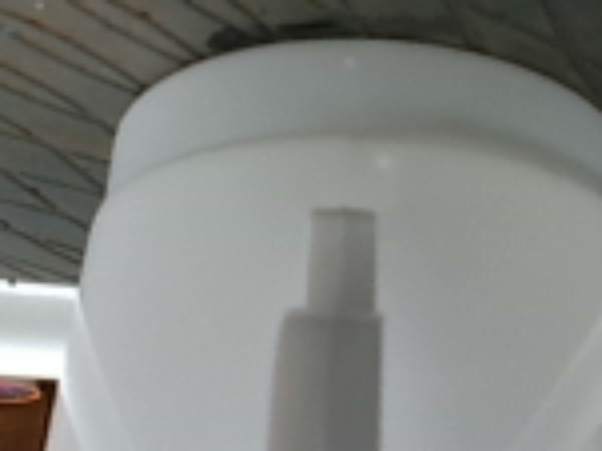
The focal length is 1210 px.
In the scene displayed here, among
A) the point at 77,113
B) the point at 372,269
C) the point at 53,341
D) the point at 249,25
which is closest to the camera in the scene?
the point at 372,269

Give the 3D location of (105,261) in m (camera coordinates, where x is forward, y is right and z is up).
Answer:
(0.133, -0.021, -0.004)

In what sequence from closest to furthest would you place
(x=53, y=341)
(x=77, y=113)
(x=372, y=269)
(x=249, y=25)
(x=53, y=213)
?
(x=372, y=269)
(x=249, y=25)
(x=77, y=113)
(x=53, y=213)
(x=53, y=341)

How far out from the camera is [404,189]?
12.0 centimetres

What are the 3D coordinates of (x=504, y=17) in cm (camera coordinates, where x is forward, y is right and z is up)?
(12.2, 2.1, 2.1)

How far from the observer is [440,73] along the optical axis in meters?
0.126

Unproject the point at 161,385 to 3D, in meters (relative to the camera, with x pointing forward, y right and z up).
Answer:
(0.117, -0.013, -0.015)

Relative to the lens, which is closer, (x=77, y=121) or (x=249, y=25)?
(x=249, y=25)

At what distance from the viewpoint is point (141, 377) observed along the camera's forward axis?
11.9 cm

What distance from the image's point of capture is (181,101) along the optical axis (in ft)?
0.436

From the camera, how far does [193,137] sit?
0.129 meters

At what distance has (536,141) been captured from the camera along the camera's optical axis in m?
0.127

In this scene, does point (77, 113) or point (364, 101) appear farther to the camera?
point (77, 113)

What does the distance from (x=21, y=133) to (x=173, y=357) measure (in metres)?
0.048

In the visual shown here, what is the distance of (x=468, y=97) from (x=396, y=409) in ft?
0.113

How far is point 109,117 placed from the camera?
5.81 inches

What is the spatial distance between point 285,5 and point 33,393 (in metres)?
0.769

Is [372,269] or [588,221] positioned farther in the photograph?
[588,221]

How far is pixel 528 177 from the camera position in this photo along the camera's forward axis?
12.4cm

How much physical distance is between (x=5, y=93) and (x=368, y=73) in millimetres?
44

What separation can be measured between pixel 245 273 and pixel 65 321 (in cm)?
9.2

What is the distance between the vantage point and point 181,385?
0.116 meters

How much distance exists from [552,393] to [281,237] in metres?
0.030
